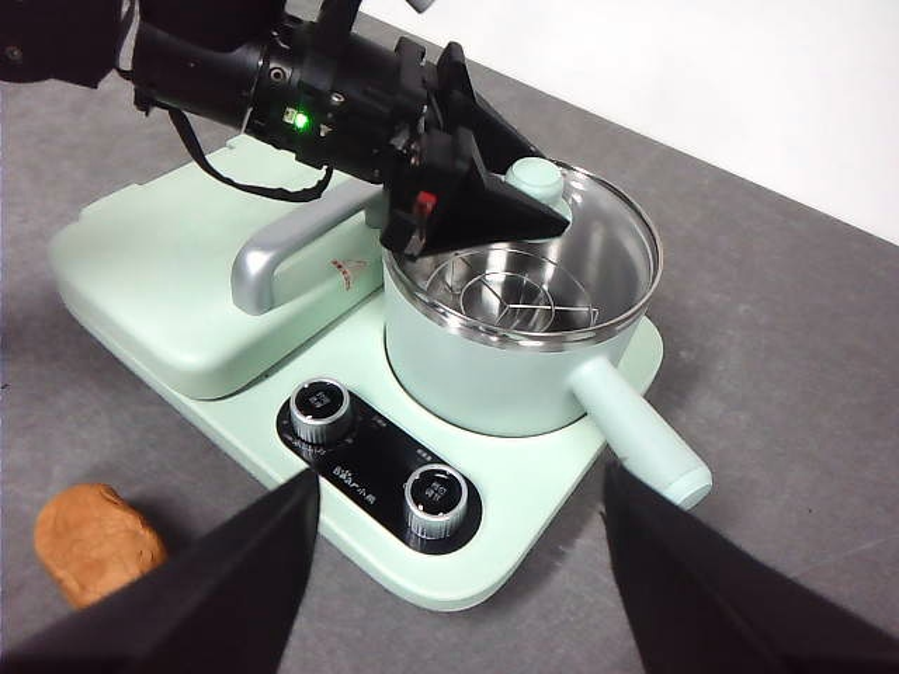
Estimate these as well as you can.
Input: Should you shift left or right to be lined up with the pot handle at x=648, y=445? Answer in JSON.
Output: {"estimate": "right"}
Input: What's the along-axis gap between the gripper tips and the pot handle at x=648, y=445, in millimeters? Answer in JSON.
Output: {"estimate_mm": 159}
